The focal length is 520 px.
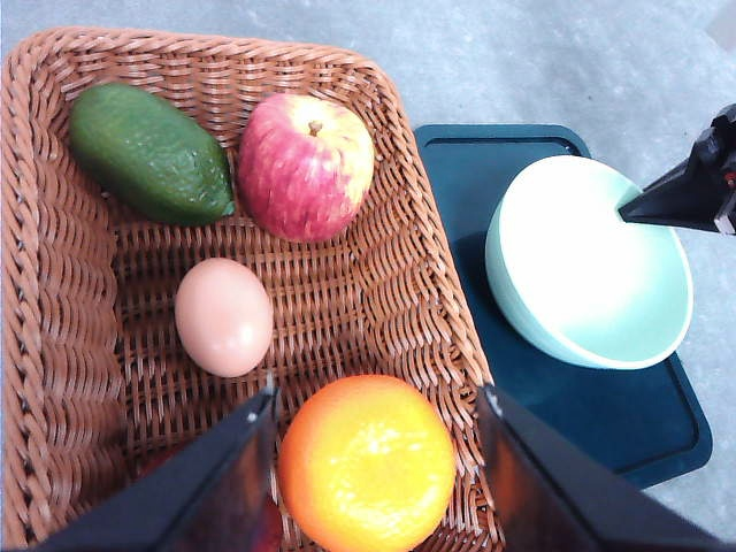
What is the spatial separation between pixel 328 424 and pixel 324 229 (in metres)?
0.10

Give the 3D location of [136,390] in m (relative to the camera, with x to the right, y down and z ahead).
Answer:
(-0.117, 0.055, 0.249)

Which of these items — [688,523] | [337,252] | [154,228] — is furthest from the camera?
[337,252]

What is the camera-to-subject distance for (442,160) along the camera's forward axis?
38.7 cm

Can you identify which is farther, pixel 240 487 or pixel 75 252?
pixel 75 252

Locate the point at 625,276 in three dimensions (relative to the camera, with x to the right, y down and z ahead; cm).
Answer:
(17.0, 0.1, 36.8)

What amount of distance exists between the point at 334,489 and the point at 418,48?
35.2cm

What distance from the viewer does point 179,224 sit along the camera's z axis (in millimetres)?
274

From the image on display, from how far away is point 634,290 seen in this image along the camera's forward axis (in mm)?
359

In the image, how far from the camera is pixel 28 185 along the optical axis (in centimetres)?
21.8

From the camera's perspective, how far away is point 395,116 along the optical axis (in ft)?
1.00

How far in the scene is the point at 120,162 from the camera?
0.802 feet

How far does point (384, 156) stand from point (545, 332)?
0.14 meters

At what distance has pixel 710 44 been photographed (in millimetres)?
595

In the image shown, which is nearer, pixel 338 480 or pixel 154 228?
pixel 338 480

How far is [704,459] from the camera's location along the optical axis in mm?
351

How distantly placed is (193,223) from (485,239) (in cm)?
19.9
